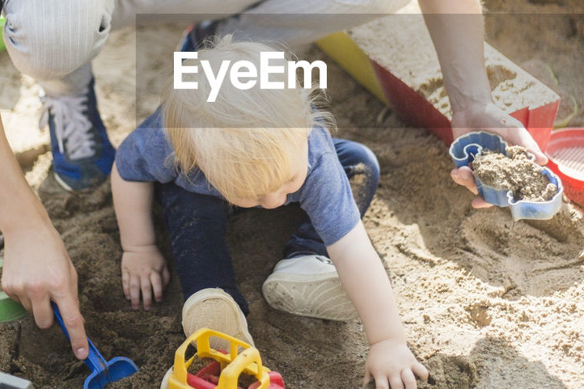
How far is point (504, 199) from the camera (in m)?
1.764
